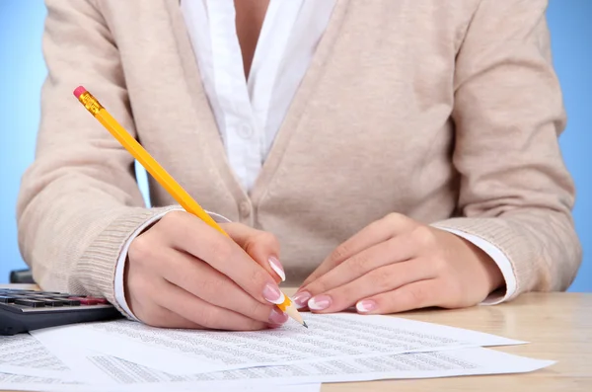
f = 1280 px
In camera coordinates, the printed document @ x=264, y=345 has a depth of 0.690 m.
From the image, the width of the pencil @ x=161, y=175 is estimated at 0.007 m.
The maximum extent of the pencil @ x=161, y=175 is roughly 0.194 m.
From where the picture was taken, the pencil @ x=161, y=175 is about 0.742 m away.
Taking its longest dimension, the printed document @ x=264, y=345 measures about 0.265 m.
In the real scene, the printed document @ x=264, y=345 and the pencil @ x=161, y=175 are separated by 0.123 m, point to point.
